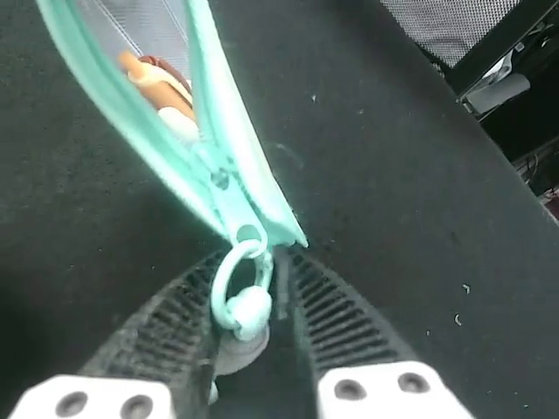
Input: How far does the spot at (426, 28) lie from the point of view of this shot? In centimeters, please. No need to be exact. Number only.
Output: 63
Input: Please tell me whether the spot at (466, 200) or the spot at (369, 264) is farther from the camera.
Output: spot at (466, 200)
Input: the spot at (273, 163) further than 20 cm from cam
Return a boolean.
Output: true
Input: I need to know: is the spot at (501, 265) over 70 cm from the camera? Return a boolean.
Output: false
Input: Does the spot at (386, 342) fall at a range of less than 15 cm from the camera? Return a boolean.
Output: true
